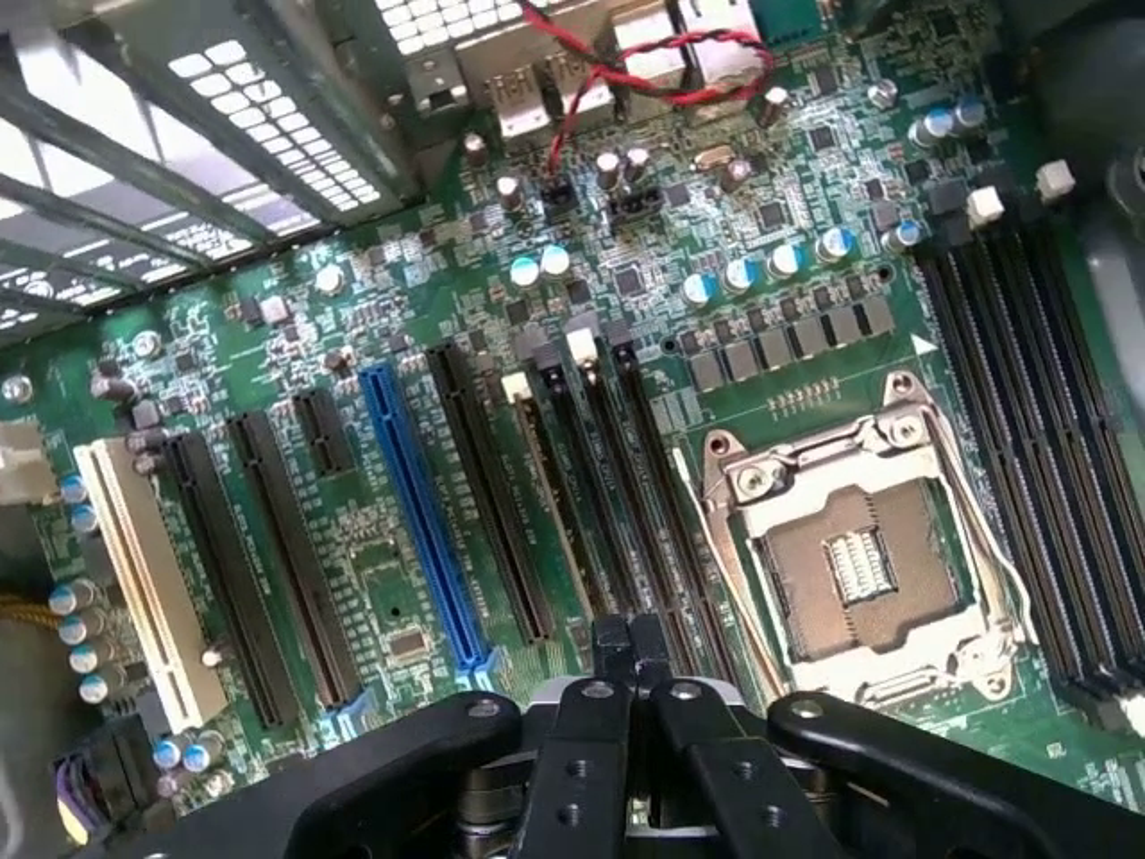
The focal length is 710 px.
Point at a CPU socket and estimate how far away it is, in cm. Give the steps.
Position in the image: (857, 573)
Edge pixels: (824, 432), (910, 699)
Size in pixels = sqrt((910 - 824)^2 + (699 - 432)^2) = 281 px
Actual size ≈ 8.3 cm
Depth = focal length * actual size / size in pixels = 710 * 8.3 / 281 = 21.0 cm
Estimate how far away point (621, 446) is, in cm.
20.2
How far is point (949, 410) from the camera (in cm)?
20.6
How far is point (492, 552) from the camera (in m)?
0.199
